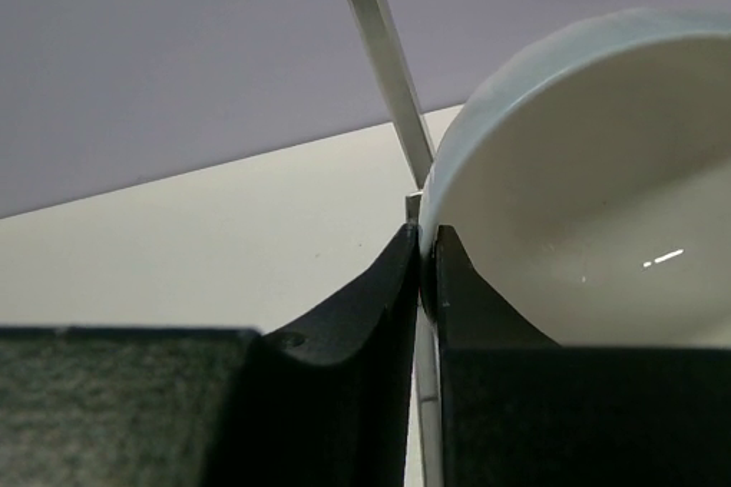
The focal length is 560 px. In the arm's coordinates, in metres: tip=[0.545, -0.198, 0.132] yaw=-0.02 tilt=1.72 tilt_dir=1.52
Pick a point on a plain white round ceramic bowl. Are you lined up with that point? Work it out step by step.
Plain white round ceramic bowl: at (664, 179)
Going straight down, the gripper lands at: (502, 425)
Gap right in the picture ≈ 0.068 m
Gap up in the picture ≈ 0.028 m
Picture right, in the arm's axes = (cos(yaw), sin(yaw)) = (cos(-0.02), sin(-0.02)) = (1.000, -0.020)
Picture up, in the arm's axes = (-sin(yaw), cos(yaw)) = (0.020, 1.000)
Move = gap right × picture right + gap up × picture up = 0.068 × (1.000, -0.020) + 0.028 × (0.020, 1.000) = (0.069, 0.027) m
Target = tip + move = (0.545, -0.198) + (0.069, 0.027) = (0.614, -0.171) m
Length of the move = √(0.069² + 0.027²) = 0.074 m
Lined up (within 0.02 m)? 0.074 ≥ 0.02, so no
